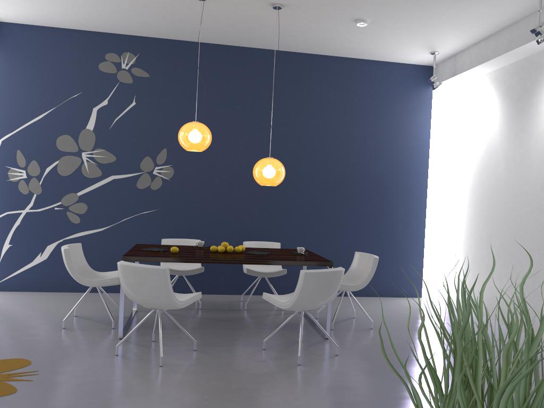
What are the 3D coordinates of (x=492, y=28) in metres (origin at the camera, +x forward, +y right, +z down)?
(5.51, 2.58, -2.05)

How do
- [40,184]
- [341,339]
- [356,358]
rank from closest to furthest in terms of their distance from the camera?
[356,358], [341,339], [40,184]

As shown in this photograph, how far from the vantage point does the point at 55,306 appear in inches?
218

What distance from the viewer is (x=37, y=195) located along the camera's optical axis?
6.21 meters

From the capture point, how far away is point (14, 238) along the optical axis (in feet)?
20.2

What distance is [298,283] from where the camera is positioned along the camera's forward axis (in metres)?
3.98

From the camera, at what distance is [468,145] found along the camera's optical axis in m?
6.63

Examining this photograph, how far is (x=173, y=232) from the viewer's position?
651 cm

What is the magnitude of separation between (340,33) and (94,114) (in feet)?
11.1

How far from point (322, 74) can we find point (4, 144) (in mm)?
4400

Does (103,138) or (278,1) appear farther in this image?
(103,138)

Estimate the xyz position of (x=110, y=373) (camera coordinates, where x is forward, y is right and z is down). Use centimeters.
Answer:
(359, -123, 129)

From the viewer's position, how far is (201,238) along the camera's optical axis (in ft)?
21.6

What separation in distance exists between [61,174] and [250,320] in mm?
3194

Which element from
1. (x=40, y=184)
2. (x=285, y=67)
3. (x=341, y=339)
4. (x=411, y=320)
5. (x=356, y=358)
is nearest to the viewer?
(x=356, y=358)

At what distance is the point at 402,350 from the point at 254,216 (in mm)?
2922

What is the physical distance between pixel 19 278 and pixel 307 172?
413 cm

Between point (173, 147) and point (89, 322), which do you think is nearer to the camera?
point (89, 322)

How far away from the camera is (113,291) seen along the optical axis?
21.0 feet

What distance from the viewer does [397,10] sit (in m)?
5.14

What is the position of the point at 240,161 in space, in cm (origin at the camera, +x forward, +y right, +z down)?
(664, -45, -60)

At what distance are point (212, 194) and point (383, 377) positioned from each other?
11.9ft

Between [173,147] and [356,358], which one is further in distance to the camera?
[173,147]
